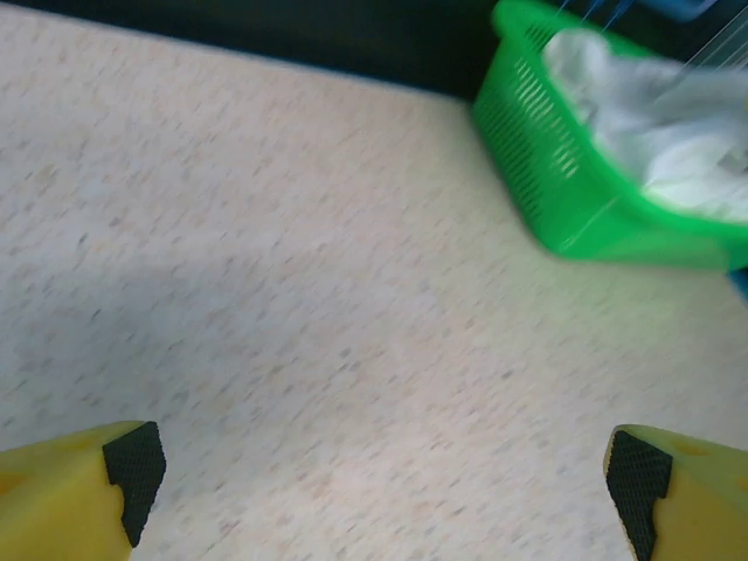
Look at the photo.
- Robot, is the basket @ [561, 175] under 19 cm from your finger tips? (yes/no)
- No.
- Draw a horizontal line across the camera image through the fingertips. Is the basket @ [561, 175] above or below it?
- Above.
